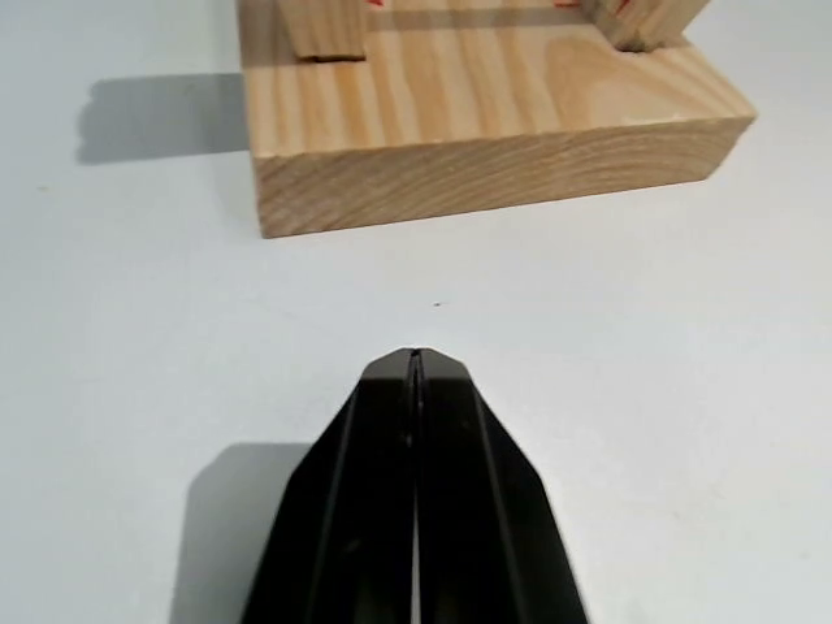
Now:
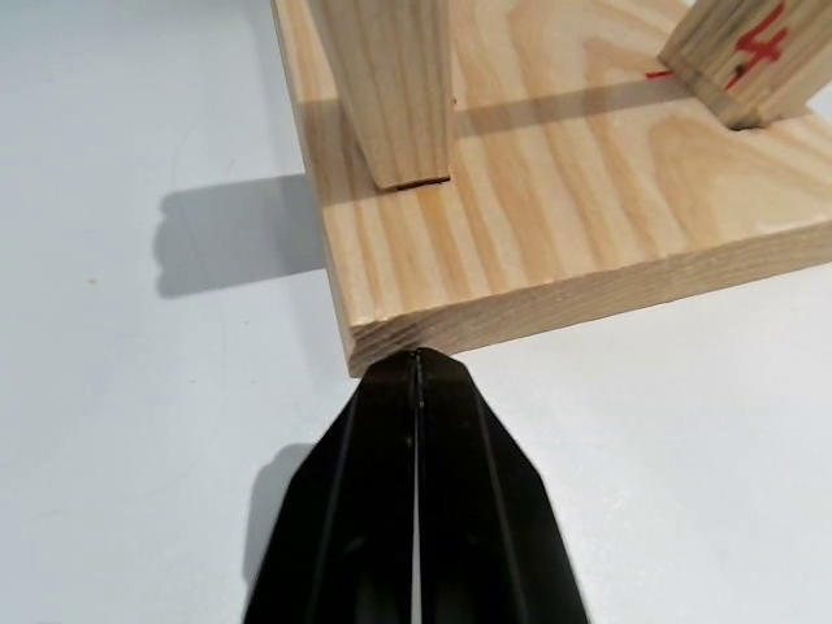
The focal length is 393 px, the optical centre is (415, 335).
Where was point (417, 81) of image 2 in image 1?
out of view
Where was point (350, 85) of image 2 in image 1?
out of view
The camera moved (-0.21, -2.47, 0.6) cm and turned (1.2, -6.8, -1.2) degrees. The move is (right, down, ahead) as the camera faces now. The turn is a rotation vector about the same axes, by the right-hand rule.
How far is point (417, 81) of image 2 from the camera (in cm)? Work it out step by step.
Same point in image 1: out of view, so can't triangulate
Depth ≈ 7.3 cm
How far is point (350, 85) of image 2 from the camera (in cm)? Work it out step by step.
Same point in image 1: out of view, so can't triangulate
Depth ≈ 7.2 cm
